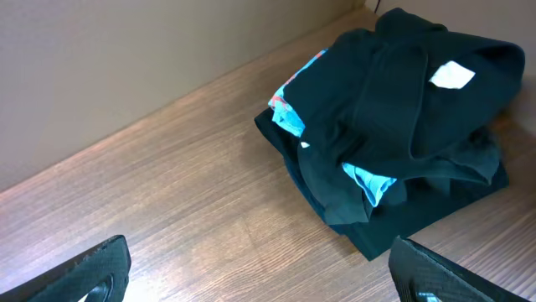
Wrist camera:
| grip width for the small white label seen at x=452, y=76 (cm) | 3 |
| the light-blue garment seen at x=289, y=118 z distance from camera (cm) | 41 |
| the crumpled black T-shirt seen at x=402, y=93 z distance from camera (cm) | 27 |
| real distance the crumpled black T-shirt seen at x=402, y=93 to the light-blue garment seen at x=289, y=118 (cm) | 17 |
